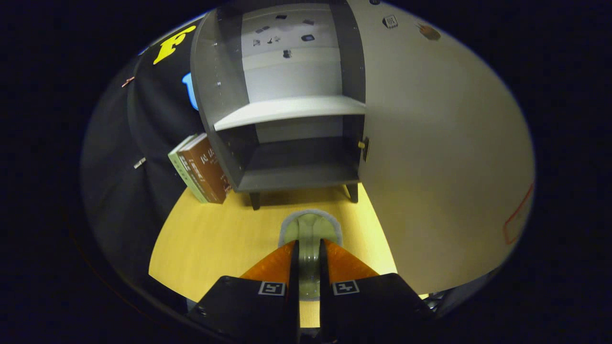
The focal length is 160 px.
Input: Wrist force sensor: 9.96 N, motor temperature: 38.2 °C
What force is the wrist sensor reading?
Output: 9.96 N
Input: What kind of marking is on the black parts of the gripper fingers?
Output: Each one has a small square black-and-white marker, like a printed tag.
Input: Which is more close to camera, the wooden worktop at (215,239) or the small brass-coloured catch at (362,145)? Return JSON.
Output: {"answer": "small brass-coloured catch"}
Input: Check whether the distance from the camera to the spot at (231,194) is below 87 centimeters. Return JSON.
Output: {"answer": true}
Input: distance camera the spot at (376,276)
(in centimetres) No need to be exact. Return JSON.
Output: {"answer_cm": 7}
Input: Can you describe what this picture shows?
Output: A gripper with black and orange fingers is over a light wooden surface, facing a small dark cabinet with a white shelf, with books standing to its left.
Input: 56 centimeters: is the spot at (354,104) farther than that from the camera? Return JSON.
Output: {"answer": false}
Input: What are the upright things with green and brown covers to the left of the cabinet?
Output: They look like books standing side by side.
